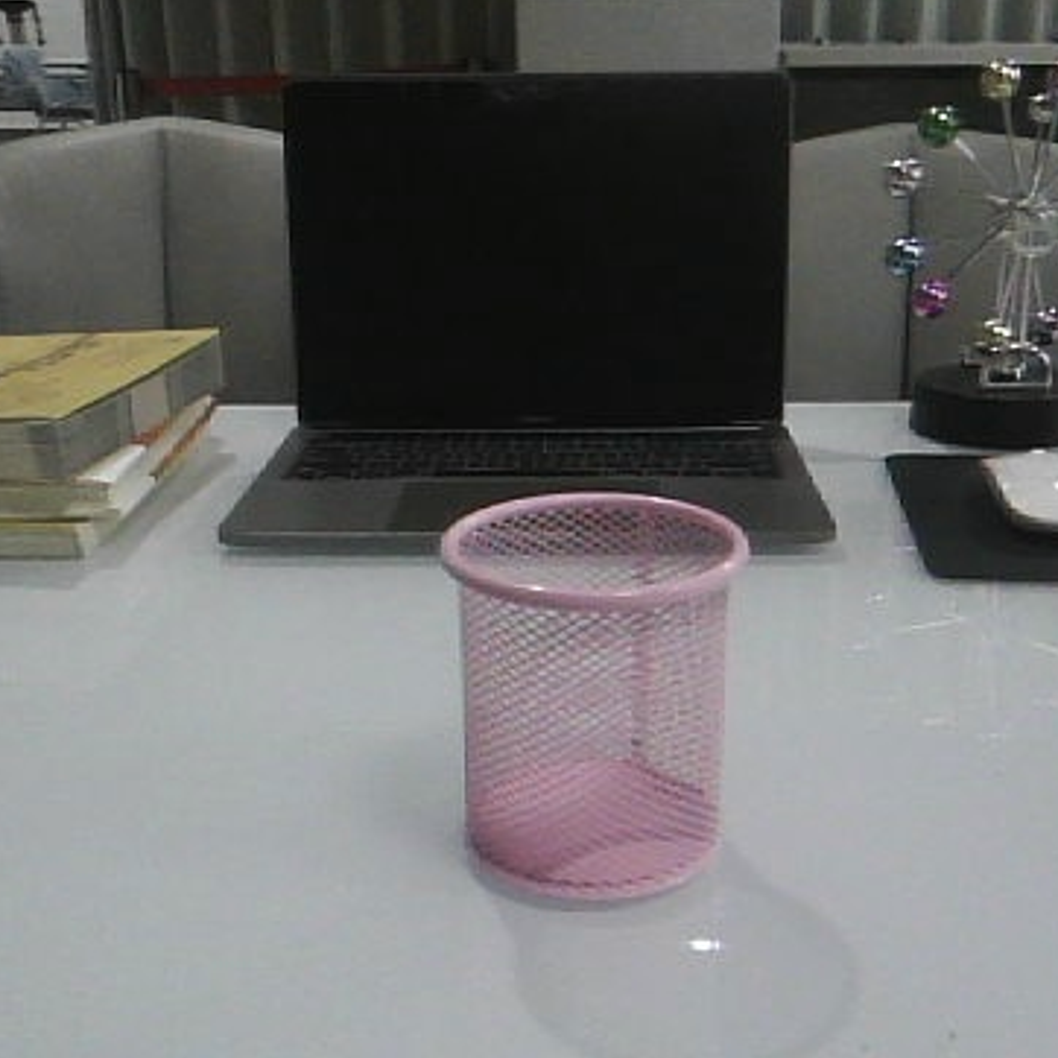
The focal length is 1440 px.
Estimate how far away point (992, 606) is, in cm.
63.9
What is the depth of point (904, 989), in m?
0.387
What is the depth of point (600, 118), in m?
0.850
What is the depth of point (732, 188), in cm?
85.6
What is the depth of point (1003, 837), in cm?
45.7
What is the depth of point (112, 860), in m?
0.450
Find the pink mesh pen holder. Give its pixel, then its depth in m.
(597, 626), 0.385 m
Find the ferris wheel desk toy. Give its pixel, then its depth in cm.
(1024, 194), 85.6 cm
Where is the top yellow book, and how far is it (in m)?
(30, 413), 0.696 m
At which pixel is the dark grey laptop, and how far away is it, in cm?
(507, 284), 86.9 cm
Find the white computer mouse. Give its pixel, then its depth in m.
(1039, 492), 0.705 m
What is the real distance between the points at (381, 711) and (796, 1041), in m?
0.237
